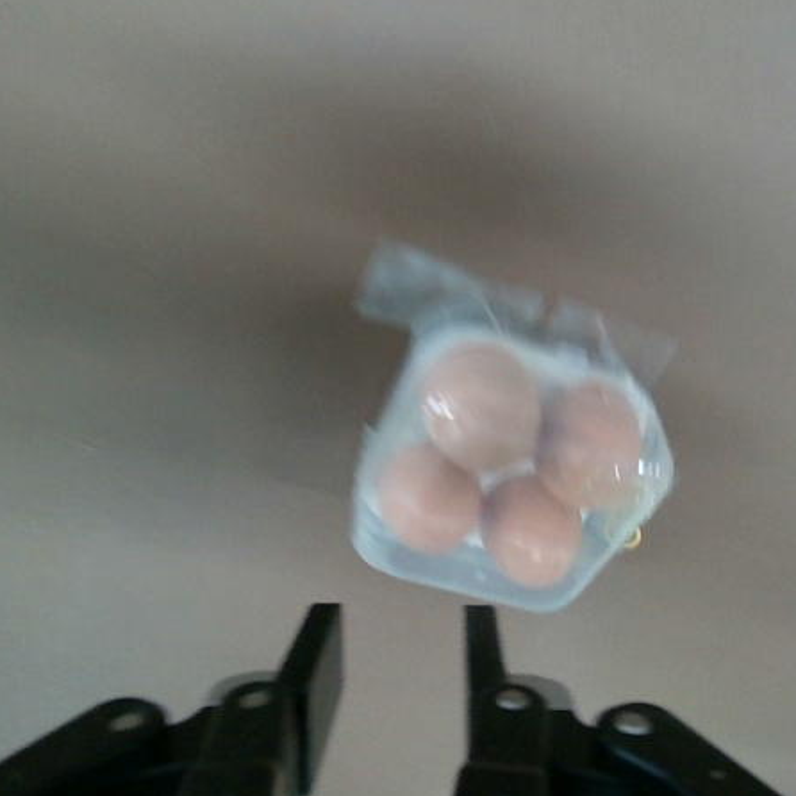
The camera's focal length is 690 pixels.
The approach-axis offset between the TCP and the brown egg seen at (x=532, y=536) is 11.2 cm.
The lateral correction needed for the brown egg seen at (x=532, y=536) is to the right.
